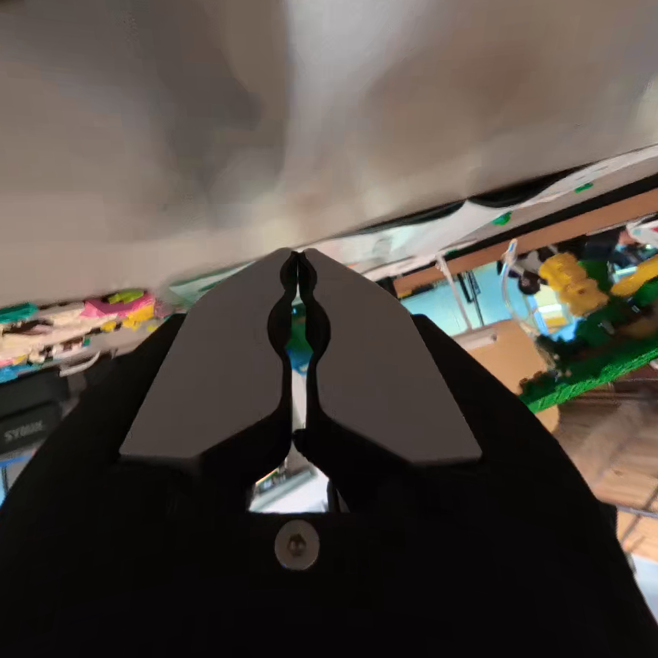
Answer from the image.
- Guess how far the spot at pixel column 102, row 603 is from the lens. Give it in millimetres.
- 48 millimetres
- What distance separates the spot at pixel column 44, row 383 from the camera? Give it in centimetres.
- 47.4 centimetres
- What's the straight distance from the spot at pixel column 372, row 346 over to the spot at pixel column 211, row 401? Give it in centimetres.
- 3.6 centimetres
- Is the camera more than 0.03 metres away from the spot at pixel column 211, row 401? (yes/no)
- yes
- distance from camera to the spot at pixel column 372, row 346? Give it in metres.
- 0.088 metres
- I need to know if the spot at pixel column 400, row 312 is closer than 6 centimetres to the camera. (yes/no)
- no
